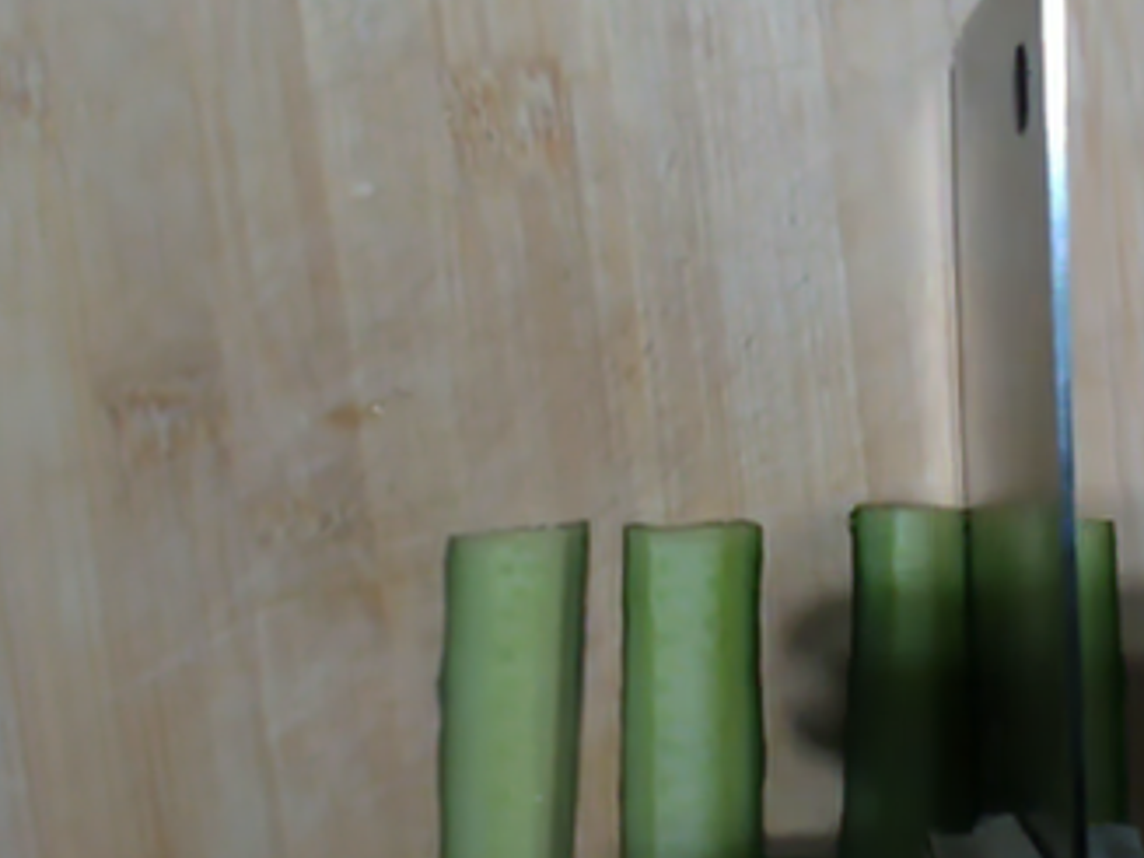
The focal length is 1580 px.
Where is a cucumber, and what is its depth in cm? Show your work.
Pixel: (512, 656)
Endpoints: (440, 716), (580, 720)
Apparent span = √((580 − 440)² + (720 − 716)²) = 140 px
Real span ≈ 2.2 cm
Distance from the camera = focal length × real span / apparent span = 1580 × 2.2 / 140 = 24.8 cm
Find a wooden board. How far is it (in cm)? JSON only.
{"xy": [397, 187], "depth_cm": 24.9}
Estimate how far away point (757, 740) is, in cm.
25.0
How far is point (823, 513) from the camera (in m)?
0.251
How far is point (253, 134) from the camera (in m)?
0.248
